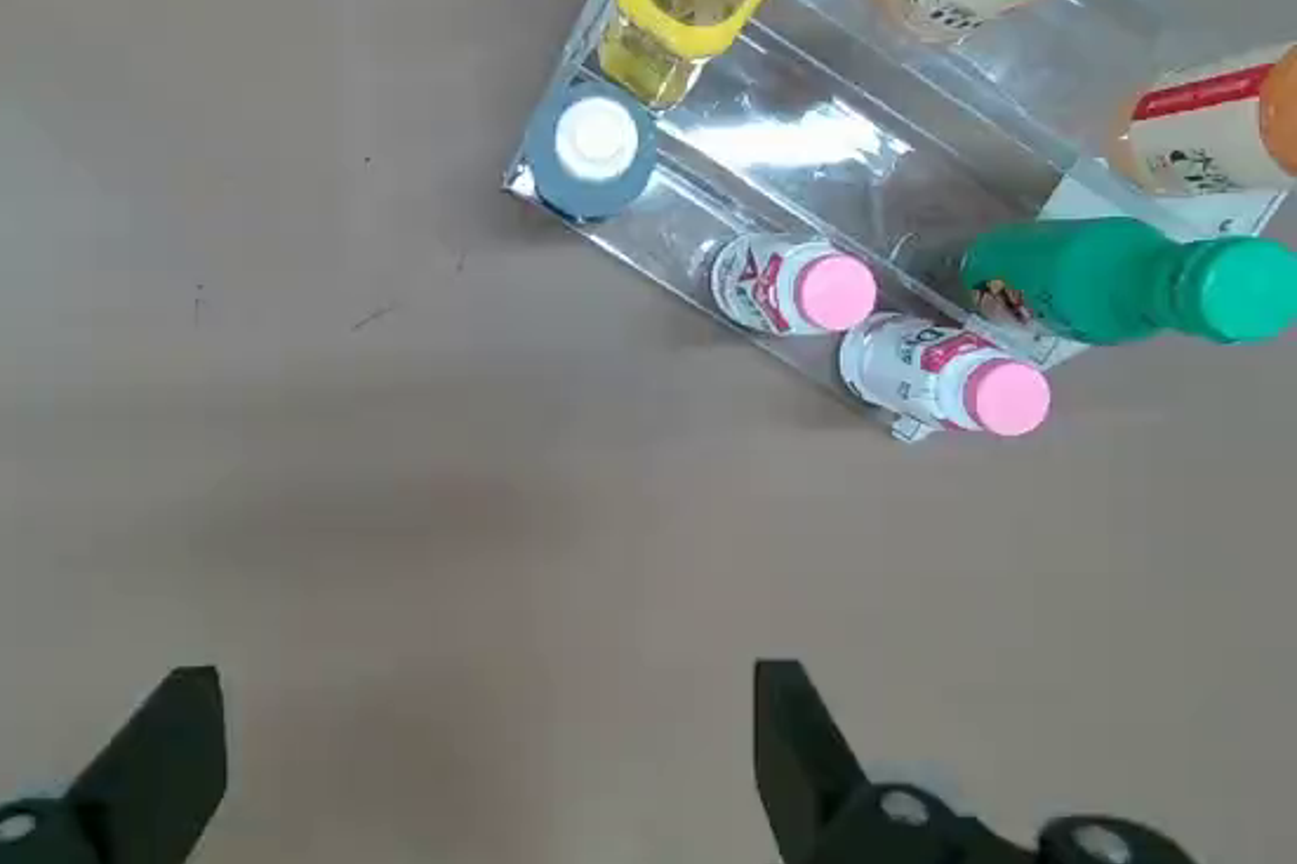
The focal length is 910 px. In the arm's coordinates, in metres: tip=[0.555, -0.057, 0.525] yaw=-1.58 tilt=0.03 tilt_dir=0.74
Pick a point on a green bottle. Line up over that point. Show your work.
Green bottle: pixel (1119, 281)
Going straight down, the gripper lands at: (550, 356)
Error right in the picture ≈ 0.273 m
Error up in the picture ≈ 0.059 m
Picture right, in the arm's axes = (cos(yaw), sin(yaw)) = (cos(-1.58), sin(-1.58)) = (-0.009, -1.000)
Picture up, in the arm's axes = (-sin(yaw), cos(yaw)) = (1.000, -0.009)
Move = error right * picture right + error up * picture up = 0.273 * (-0.009, -1.000) + 0.059 * (1.000, -0.009) = (0.057, -0.274) m
Target = tip + move = (0.555, -0.057) + (0.057, -0.274) = (0.612, -0.331) m
Distance to move = sqrt(0.057^2 + (-0.274)^2) = 0.280 m
Lined up before moving (within 0.02 m)? 0.280 >= 0.02, so no
